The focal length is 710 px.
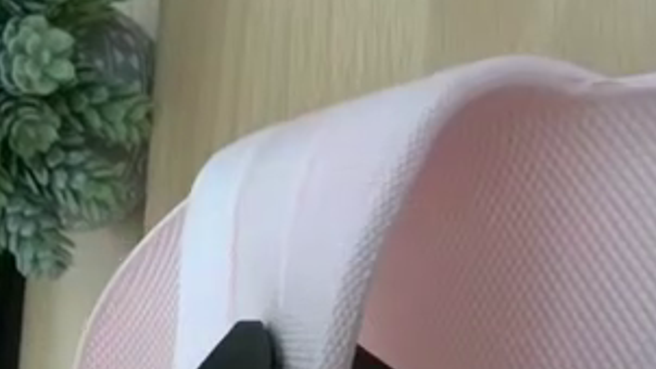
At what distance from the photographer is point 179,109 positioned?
214mm

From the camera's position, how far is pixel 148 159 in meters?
0.22

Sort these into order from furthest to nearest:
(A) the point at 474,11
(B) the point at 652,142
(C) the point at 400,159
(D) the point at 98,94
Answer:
(D) the point at 98,94 → (A) the point at 474,11 → (B) the point at 652,142 → (C) the point at 400,159

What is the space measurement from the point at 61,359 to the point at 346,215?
23.5 cm

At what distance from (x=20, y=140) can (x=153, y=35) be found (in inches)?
2.25

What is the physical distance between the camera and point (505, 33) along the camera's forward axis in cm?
15.6

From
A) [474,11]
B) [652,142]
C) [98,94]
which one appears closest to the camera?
[652,142]

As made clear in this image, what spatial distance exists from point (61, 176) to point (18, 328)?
0.477 ft

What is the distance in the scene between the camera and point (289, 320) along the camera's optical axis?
0.10 m

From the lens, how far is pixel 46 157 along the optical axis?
198 millimetres

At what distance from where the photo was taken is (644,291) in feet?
0.42

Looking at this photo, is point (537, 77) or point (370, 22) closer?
point (537, 77)

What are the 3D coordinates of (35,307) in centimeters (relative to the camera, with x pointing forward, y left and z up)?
(30.5, 13.4, -5.6)

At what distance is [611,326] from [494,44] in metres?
0.06

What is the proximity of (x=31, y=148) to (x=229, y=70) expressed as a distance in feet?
0.20

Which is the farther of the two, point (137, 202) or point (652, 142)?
point (137, 202)

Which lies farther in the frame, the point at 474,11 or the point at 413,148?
the point at 474,11

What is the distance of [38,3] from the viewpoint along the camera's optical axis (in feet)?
0.59

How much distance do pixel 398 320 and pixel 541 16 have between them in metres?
0.07

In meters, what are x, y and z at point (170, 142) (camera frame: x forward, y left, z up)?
(0.214, 0.049, 0.013)

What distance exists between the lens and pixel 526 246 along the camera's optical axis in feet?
0.44

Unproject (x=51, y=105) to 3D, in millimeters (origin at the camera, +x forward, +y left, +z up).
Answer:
(196, 80, 23)

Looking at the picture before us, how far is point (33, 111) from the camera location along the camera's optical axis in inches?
7.49
